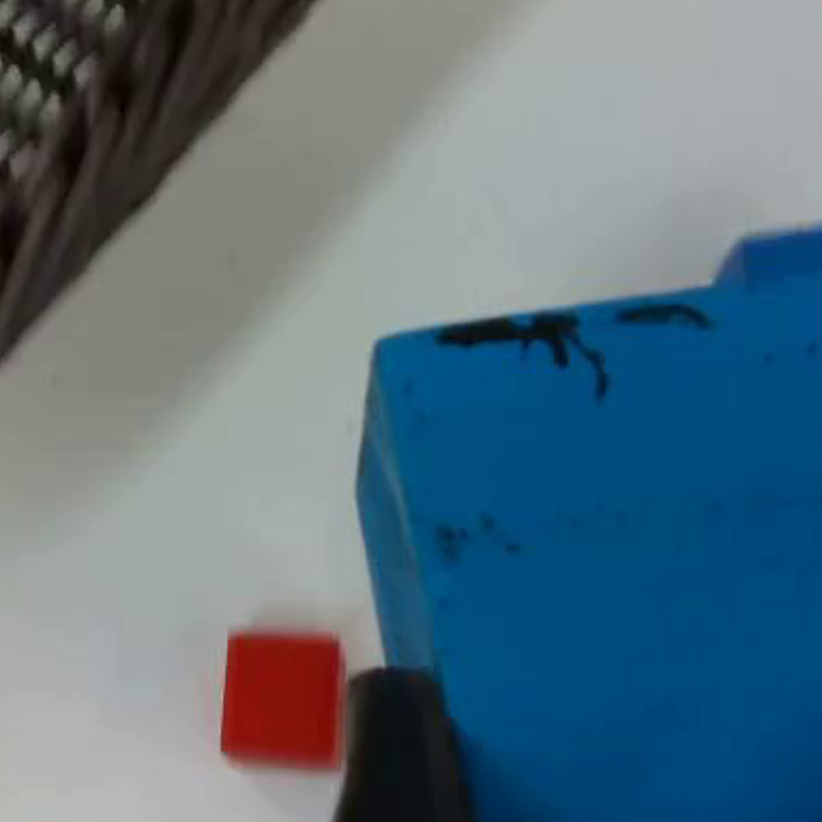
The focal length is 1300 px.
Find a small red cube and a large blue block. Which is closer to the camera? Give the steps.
Small red cube: pixel (282, 694), depth ≈ 32.4 cm
Large blue block: pixel (640, 507), depth ≈ 11.1 cm
Compare the depths: 11.1 < 32.4
Closer: large blue block
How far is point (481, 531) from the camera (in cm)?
11.1
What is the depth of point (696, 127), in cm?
40.5
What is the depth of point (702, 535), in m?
0.110
